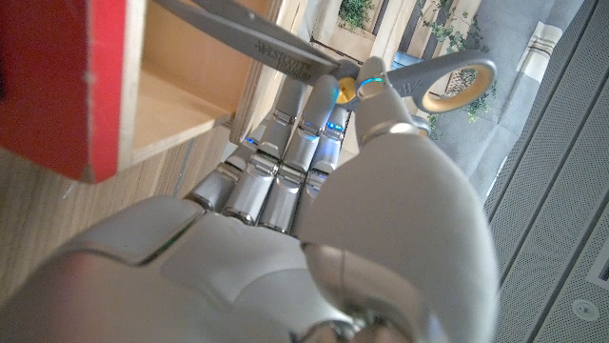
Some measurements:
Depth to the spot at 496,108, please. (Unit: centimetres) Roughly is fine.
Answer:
65
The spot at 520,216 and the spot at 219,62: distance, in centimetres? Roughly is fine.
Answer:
169
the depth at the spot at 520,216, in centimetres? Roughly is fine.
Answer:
119
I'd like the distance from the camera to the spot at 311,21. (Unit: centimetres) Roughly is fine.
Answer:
61
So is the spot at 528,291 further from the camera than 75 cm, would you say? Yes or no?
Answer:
Yes.
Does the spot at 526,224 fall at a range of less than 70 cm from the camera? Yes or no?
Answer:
No.
